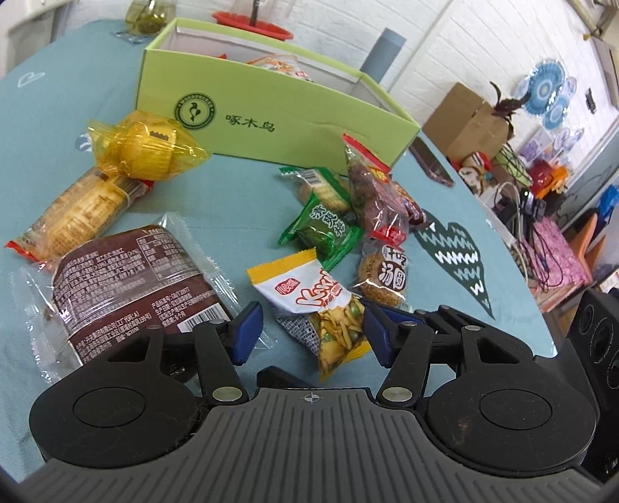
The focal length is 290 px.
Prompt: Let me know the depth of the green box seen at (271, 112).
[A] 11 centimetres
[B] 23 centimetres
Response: B

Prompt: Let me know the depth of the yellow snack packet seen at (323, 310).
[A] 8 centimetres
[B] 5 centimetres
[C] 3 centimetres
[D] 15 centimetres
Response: D

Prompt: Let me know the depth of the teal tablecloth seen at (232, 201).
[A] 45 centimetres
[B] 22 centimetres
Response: B

